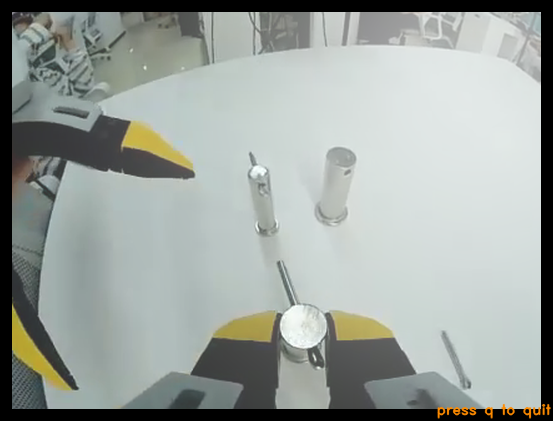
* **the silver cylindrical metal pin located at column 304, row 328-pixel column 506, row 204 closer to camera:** The silver cylindrical metal pin located at column 304, row 328
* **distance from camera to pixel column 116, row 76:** 83 inches
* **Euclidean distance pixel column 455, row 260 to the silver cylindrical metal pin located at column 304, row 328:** 6 inches
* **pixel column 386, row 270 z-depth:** 7 inches
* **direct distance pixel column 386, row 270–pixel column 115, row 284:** 8 inches
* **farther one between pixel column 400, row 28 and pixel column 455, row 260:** Pixel column 400, row 28
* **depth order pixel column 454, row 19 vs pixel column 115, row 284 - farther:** Pixel column 454, row 19
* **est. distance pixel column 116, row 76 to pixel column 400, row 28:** 108 inches
